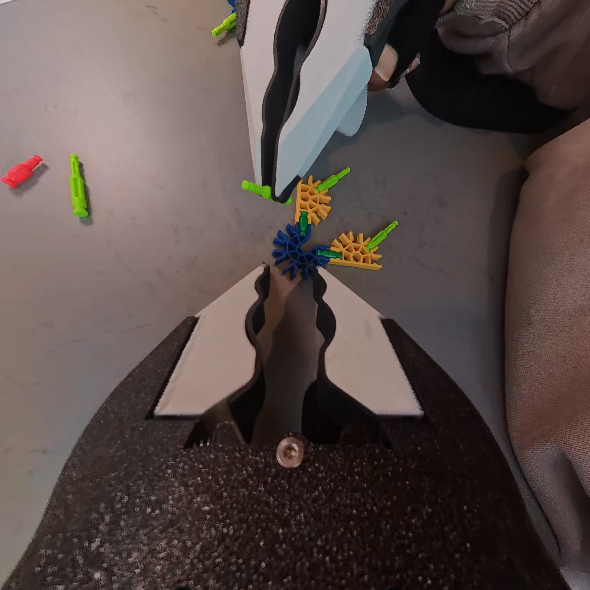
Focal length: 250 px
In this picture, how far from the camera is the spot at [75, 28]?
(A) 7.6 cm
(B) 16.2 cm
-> (B)
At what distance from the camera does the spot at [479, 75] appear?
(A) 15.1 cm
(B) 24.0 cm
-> (B)
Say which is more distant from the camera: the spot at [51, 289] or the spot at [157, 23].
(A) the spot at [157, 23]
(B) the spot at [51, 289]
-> (A)
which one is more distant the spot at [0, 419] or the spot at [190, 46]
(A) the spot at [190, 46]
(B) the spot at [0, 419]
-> (A)
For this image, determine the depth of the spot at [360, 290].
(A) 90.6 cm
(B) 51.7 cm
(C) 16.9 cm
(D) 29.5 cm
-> (C)
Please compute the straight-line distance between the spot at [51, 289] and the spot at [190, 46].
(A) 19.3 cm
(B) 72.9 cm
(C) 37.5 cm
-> (A)
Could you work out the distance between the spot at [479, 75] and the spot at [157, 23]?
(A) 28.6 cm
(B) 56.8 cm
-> (A)
